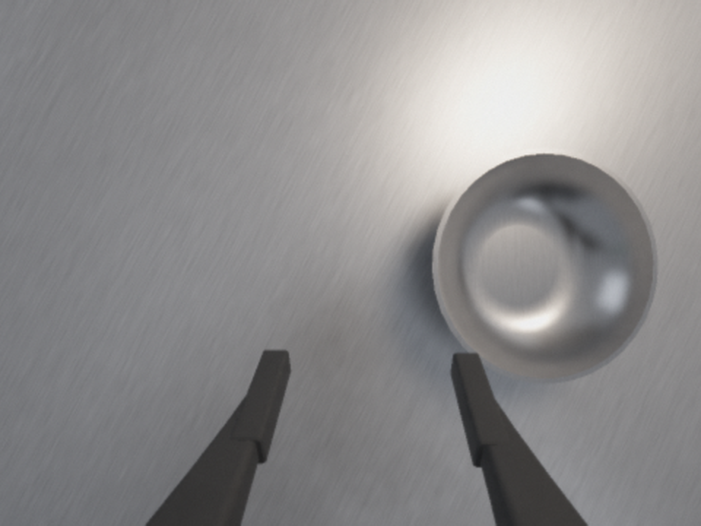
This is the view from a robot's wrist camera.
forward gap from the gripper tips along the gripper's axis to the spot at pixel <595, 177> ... 0.13 metres
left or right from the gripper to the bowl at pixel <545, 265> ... right
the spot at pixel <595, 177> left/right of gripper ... right
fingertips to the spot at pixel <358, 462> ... 0.16 metres
